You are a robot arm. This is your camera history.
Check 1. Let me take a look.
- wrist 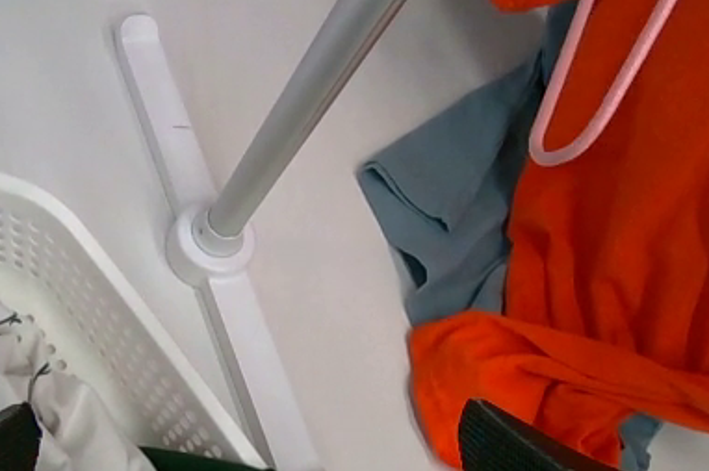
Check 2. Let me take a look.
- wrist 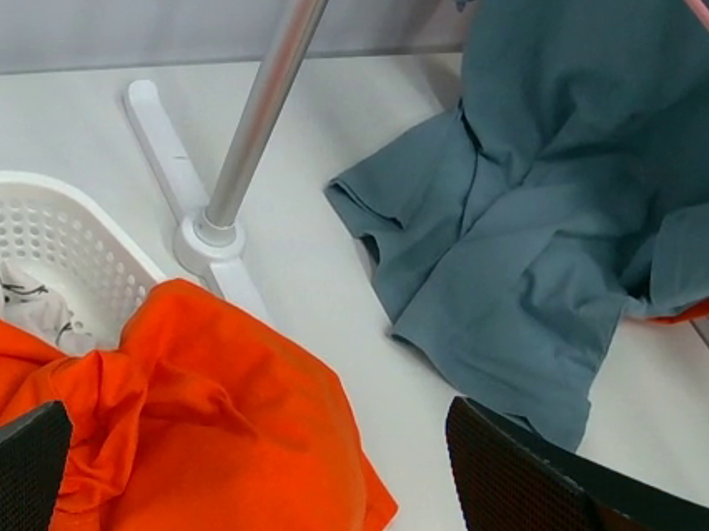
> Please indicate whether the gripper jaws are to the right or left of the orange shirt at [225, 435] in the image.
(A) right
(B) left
A
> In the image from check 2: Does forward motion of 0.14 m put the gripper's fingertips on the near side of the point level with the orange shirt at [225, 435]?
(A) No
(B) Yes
A
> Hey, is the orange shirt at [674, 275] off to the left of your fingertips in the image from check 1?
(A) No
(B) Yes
A
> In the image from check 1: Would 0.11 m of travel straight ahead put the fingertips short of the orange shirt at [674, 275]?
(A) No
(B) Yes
B
